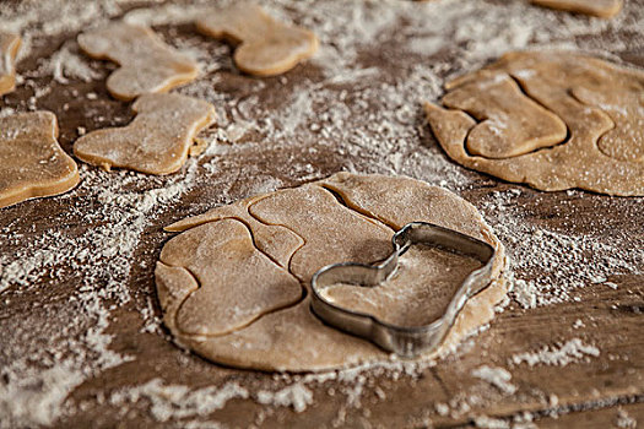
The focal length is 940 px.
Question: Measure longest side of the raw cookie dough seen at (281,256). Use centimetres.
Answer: approx. 16.0 cm

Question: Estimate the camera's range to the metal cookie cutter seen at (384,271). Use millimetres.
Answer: approx. 421 mm

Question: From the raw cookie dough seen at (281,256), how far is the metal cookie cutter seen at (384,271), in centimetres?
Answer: approx. 5.1 cm

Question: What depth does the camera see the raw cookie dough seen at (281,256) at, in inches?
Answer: approx. 17.3 in

